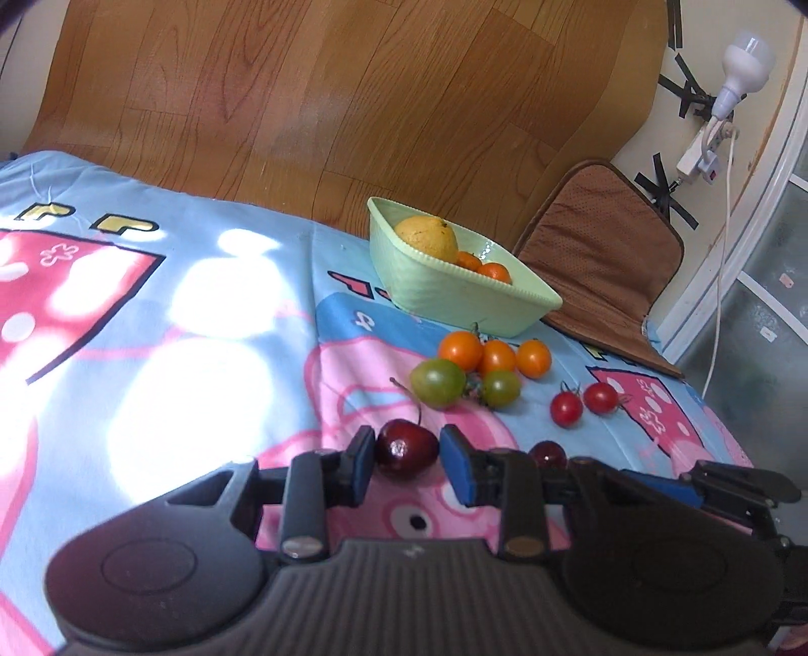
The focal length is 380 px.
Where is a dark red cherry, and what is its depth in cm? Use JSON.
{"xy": [407, 450], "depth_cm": 14.4}
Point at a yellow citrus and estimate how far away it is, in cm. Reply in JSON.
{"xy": [426, 236], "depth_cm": 31.9}
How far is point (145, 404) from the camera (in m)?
0.129
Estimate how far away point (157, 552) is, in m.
0.046
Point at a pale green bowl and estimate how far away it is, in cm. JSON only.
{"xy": [455, 298], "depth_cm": 28.8}
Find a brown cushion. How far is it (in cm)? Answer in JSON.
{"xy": [602, 263], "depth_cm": 55.0}
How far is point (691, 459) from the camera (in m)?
0.315
